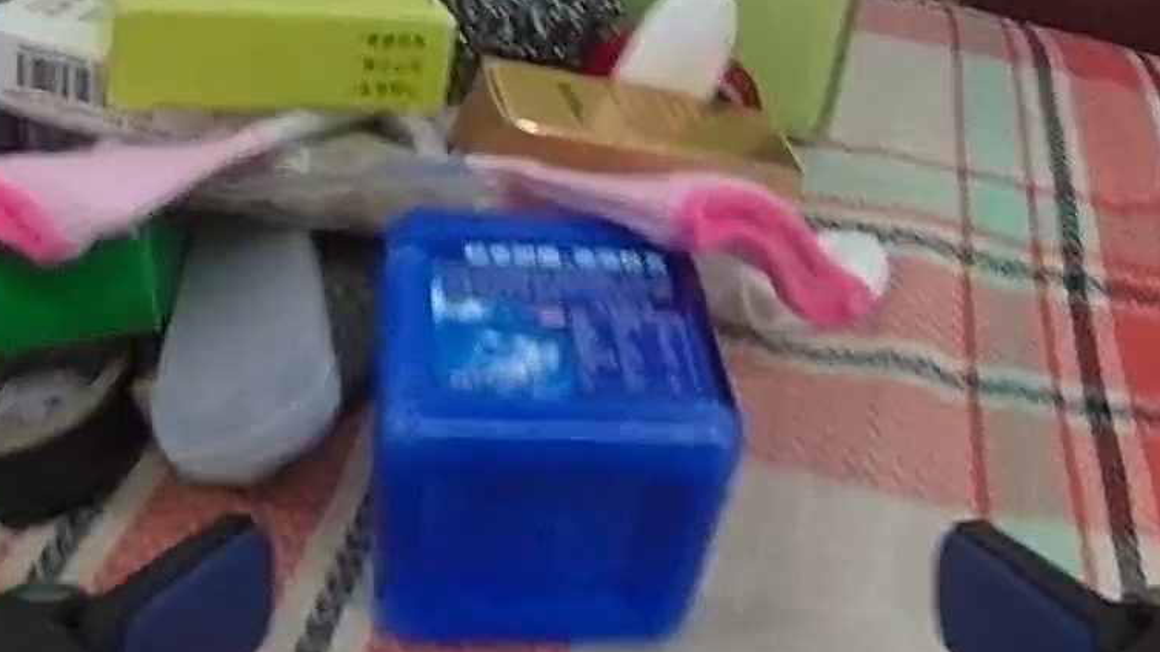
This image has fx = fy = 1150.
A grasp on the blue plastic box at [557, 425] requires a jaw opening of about 5.1 centimetres.
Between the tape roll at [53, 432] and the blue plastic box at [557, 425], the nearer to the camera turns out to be the blue plastic box.
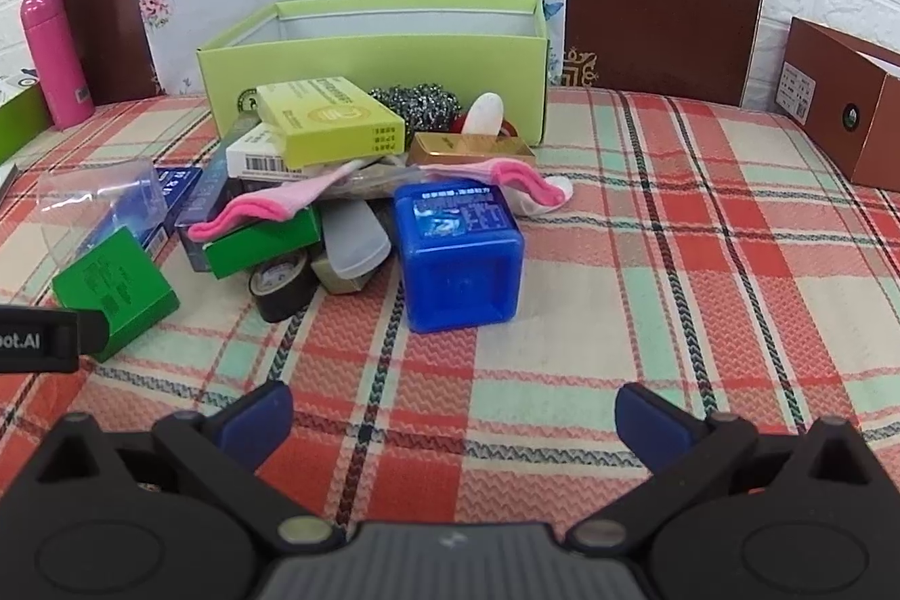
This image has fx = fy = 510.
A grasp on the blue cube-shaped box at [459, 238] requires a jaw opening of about 5.3 centimetres.
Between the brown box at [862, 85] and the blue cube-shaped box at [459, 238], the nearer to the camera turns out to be the blue cube-shaped box.
